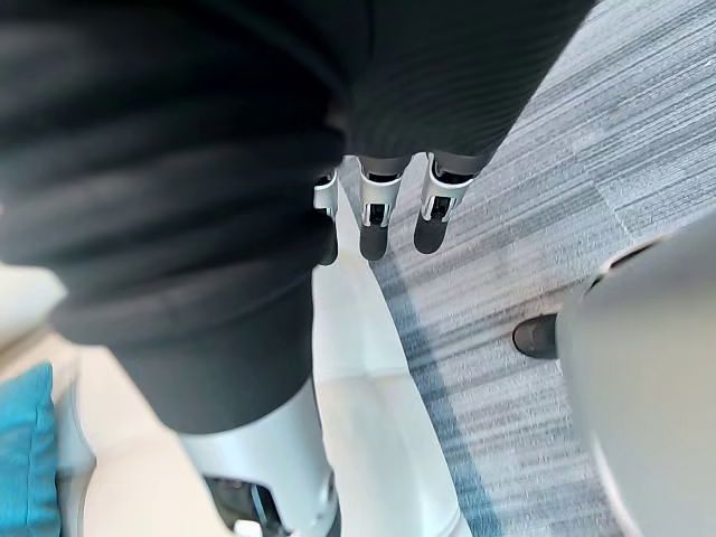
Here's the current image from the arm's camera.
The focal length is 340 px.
A straight line from the surface at (x=350, y=471) to the surface at (x=496, y=225) would be forty-eight centimetres long.
The surface at (x=496, y=225) sits sixty centimetres from the camera.
Straight-line distance, the surface at (x=196, y=436) to the surface at (x=488, y=251): sixty-one centimetres.
Depth-wise, of the surface at (x=488, y=251) and the surface at (x=403, y=123), the nearer is the surface at (x=403, y=123).
A string stretched from the surface at (x=170, y=338) to the surface at (x=489, y=135) would measure nine centimetres.
The depth of the surface at (x=170, y=338) is five centimetres.
In this image, the surface at (x=350, y=471) is behind the surface at (x=196, y=436) by roughly twenty-six centimetres.
In camera coordinates, the surface at (x=489, y=135) has a depth of nine centimetres.
